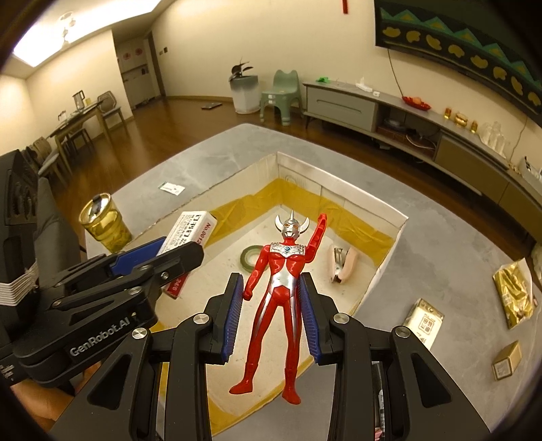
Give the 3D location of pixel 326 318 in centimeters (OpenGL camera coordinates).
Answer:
(2.4, -3.9, -7.9)

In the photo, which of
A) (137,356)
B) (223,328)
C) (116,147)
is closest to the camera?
(137,356)

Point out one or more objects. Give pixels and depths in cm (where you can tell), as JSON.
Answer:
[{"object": "white cardboard container", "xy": [342, 185], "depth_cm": 25.7}, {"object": "gold pack", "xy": [423, 319], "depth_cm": 20.4}, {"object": "yellow tumbler", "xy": [105, 224], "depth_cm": 30.8}, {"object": "small box", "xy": [506, 360]}, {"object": "green tape roll", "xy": [248, 253], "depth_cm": 33.0}, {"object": "pink stapler", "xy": [342, 265], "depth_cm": 28.6}]

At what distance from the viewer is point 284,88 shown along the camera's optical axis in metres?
1.73

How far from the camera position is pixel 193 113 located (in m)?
2.59

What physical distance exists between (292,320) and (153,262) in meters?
0.09

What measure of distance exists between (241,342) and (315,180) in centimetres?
24.3

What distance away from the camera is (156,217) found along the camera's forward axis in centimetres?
42.5

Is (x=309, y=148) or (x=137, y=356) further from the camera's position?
(x=309, y=148)

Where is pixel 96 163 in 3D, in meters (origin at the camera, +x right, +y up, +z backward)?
(-2.347, 0.835, -2.039)

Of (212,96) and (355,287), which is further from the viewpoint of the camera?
(212,96)

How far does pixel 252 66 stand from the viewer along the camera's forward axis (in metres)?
1.95

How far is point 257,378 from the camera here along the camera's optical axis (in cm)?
20.7

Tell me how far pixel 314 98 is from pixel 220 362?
5.911 feet

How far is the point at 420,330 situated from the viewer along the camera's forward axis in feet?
0.64

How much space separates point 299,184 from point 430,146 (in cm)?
138.5

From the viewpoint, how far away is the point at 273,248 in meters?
0.13

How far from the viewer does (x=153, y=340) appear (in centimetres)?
6.5
